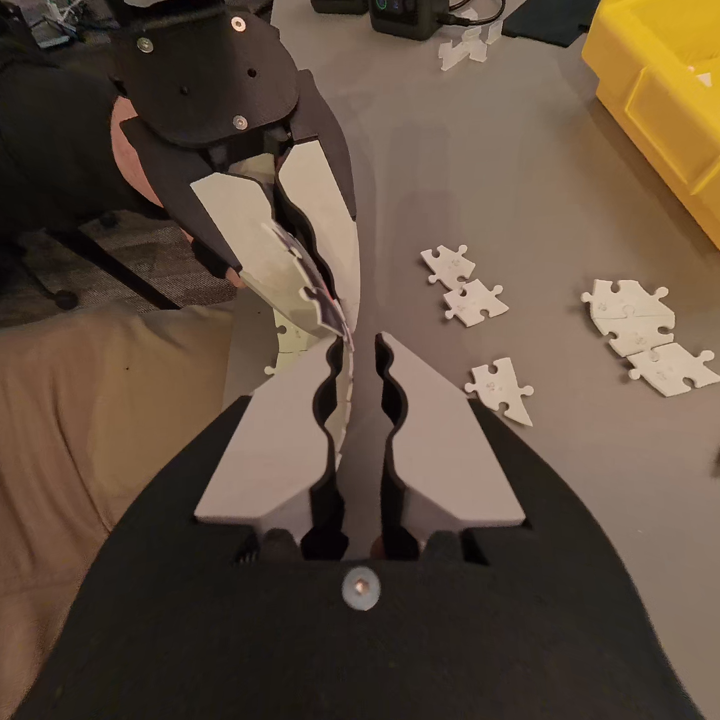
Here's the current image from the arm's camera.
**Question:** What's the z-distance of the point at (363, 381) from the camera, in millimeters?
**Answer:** 202

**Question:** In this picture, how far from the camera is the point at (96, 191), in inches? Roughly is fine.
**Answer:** 8

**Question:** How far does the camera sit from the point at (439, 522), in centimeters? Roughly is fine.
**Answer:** 6

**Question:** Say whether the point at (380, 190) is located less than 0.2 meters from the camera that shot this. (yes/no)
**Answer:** no

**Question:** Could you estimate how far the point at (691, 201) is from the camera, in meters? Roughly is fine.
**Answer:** 0.20

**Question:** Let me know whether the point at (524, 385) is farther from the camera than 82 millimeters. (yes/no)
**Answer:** yes

